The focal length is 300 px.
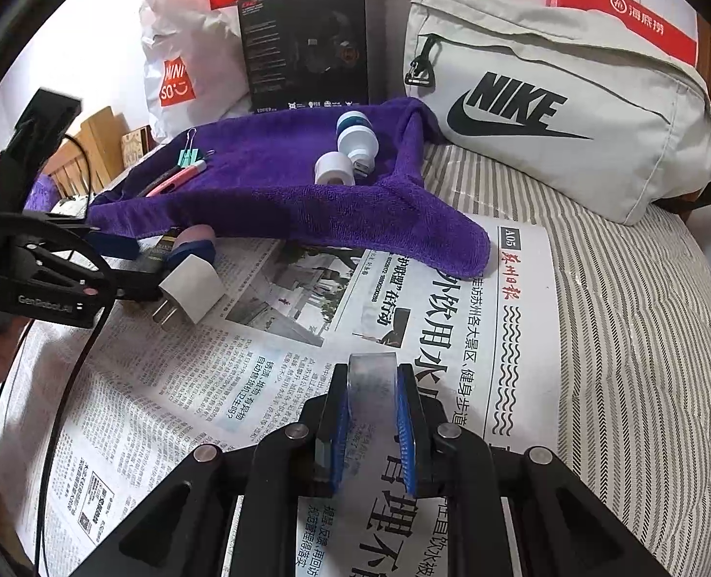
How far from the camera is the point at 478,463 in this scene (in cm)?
6.0

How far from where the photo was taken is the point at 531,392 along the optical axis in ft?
0.36

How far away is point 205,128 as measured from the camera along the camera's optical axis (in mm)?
344

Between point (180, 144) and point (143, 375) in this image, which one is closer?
point (143, 375)

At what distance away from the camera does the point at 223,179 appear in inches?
10.51

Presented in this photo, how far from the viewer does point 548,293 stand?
0.453 feet

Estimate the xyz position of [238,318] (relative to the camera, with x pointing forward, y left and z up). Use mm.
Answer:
(155, 65, -16)

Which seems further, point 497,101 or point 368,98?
point 368,98

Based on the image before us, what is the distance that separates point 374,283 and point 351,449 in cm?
8.9

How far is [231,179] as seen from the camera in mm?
263

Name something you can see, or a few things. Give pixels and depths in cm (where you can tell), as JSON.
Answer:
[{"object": "grey Nike bag", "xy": [562, 112], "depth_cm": 17.4}, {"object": "clear tape roll", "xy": [372, 380]}]

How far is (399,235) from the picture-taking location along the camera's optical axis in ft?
0.55

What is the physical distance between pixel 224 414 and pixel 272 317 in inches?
2.25

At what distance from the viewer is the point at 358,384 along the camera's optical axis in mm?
112

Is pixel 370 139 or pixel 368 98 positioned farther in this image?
pixel 368 98

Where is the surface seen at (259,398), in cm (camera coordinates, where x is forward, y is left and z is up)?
(12.2, 4.3, -4.8)

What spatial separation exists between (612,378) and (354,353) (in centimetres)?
13.7

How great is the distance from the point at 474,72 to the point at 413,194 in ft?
0.62
